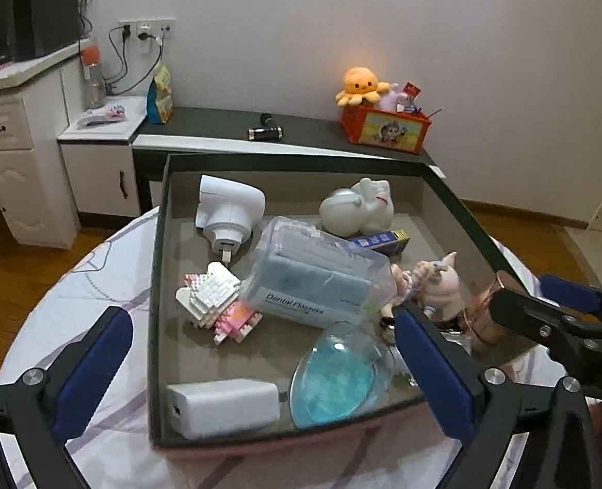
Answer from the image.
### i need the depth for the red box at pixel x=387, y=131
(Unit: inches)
The depth is 46 inches.

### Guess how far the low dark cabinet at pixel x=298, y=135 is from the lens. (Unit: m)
Around 1.15 metres.

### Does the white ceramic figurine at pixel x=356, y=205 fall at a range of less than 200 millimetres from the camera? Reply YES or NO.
NO.

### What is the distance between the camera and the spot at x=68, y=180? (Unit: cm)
That's 96 centimetres.

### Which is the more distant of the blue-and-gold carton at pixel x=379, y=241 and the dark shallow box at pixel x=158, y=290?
The blue-and-gold carton, by depth.

